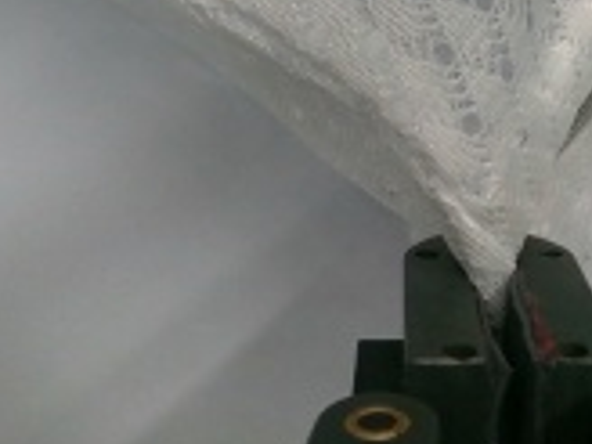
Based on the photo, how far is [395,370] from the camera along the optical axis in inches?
3.23

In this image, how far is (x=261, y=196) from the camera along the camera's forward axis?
136 mm

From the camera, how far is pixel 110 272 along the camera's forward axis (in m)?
0.132

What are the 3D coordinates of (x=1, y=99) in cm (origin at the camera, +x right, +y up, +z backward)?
(-4.9, 2.1, -14.2)

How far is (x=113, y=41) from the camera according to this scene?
146 mm

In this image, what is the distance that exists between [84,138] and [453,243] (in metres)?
0.073

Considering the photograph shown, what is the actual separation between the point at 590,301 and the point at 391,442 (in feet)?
0.101

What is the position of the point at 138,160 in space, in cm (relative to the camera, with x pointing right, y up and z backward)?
(-2.6, 1.0, -13.8)

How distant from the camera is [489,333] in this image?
8.4 cm

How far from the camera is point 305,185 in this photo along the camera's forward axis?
13.7cm

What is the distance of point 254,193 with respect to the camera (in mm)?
137

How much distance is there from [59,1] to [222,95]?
0.112ft

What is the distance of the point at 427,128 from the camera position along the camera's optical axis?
0.298ft

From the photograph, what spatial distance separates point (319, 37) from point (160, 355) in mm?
61

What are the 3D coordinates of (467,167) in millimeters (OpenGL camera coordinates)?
(20, 6, -91)

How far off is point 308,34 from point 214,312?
0.182ft

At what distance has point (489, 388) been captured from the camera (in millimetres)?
74

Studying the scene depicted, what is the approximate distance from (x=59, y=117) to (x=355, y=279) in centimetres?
5.8
